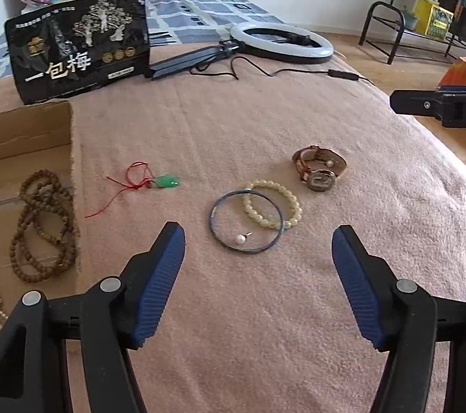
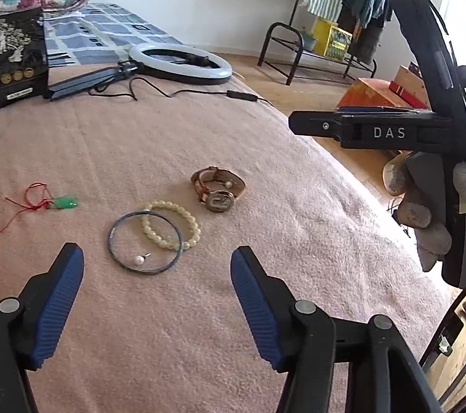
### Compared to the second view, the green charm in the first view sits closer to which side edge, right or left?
Right

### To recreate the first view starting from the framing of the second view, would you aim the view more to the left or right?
Left

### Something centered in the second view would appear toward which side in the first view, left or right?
Right

